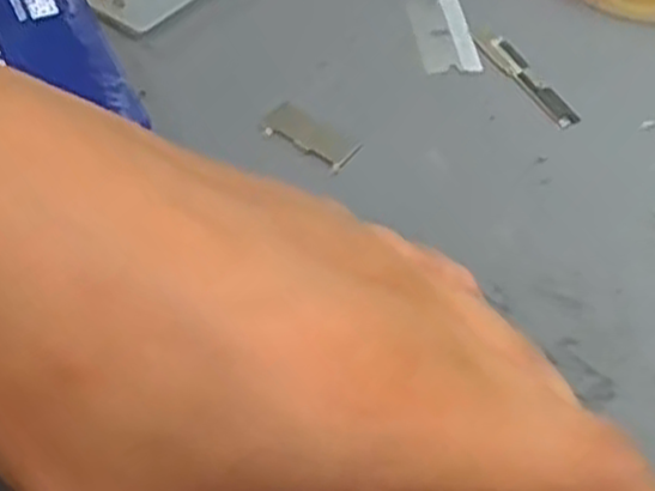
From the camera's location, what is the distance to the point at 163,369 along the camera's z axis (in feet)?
0.434

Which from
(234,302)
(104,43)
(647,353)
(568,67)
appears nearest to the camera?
(234,302)

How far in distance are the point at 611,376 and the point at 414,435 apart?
0.115m

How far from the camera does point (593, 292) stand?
0.832ft

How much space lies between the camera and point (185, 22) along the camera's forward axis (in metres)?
0.304

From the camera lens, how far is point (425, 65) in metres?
0.304

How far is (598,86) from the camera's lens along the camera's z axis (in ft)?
1.014

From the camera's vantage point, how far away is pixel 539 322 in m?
0.246

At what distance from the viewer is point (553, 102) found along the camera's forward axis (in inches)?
11.86

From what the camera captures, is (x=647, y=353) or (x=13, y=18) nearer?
(x=647, y=353)

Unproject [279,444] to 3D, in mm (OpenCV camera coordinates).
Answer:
(-7, 29, 134)

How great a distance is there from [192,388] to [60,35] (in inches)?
6.79

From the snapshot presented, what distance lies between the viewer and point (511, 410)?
148mm

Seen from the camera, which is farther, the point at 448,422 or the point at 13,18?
the point at 13,18

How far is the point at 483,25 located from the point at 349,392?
212mm

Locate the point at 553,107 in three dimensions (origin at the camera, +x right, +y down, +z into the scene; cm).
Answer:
(7.2, -4.4, 30.0)

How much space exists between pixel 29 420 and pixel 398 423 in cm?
5.4

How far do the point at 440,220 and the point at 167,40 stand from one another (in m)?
0.108

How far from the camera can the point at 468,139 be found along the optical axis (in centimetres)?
28.7

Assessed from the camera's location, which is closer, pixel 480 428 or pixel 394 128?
pixel 480 428

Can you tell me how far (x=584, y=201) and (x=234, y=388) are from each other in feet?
0.561

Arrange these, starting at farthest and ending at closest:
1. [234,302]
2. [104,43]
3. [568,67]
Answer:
[568,67] → [104,43] → [234,302]

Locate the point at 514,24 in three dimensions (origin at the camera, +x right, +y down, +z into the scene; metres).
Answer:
(0.065, -0.077, 0.325)
